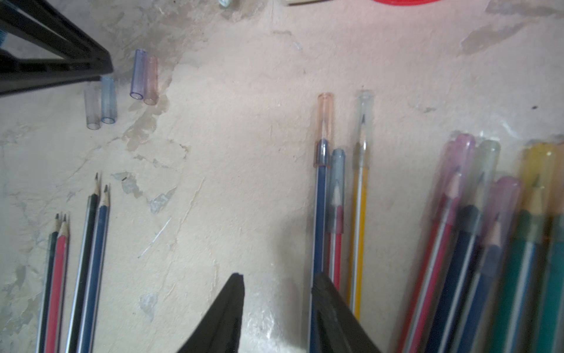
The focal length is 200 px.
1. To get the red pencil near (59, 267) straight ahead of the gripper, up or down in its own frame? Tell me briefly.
Move the gripper down.
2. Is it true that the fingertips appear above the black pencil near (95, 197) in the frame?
No.
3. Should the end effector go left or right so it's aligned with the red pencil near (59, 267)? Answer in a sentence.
Horizontally, the red pencil near (59, 267) is offset from the gripper to the left.
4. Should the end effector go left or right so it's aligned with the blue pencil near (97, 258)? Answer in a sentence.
Horizontally, the blue pencil near (97, 258) is offset from the gripper to the left.
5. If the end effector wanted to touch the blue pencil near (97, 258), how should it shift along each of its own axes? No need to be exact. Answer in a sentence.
It's 153 mm left, 44 mm down and 55 mm forward in the gripper's frame.
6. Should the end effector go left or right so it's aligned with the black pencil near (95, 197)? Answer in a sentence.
Horizontally, the black pencil near (95, 197) is offset from the gripper to the left.
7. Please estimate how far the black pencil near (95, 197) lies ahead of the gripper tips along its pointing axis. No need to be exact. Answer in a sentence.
The gripper's remaining advance to be level with the black pencil near (95, 197) is 87 mm.
